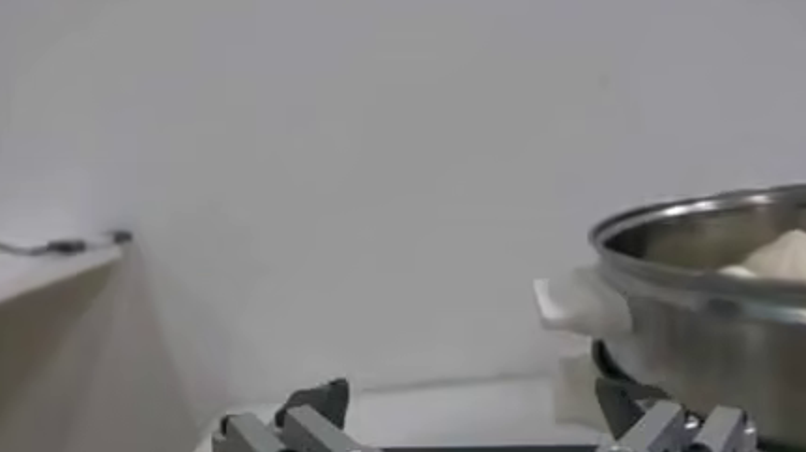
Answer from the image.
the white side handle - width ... 0.04 meters
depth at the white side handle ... 0.32 meters
